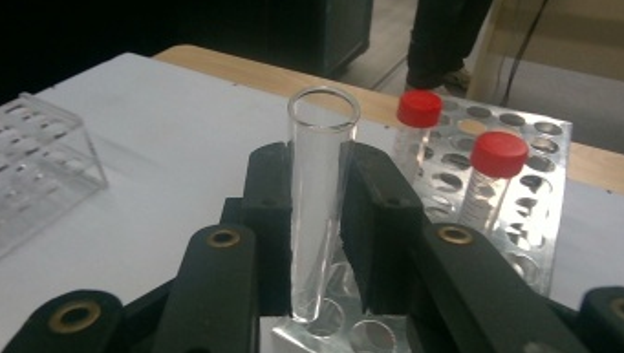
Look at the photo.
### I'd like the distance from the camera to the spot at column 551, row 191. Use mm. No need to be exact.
241 mm

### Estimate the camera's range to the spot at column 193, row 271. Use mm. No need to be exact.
61 mm

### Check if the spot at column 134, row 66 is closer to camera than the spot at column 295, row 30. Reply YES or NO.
YES

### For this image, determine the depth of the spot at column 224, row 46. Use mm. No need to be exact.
1478 mm

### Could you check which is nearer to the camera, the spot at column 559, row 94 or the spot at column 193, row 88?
the spot at column 193, row 88

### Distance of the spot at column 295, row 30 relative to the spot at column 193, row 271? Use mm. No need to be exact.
1597 mm

